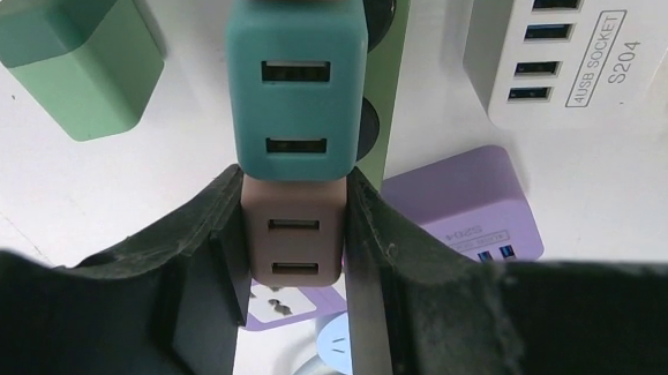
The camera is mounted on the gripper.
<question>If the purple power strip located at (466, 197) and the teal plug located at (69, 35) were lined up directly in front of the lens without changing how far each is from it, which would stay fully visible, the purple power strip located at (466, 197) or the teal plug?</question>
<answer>The teal plug</answer>
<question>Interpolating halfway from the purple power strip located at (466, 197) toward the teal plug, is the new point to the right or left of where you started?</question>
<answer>Left</answer>
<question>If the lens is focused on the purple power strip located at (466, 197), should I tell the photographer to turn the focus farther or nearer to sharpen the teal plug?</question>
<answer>Nearer</answer>
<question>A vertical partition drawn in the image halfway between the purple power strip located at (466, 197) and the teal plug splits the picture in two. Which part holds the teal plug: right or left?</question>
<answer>Left</answer>
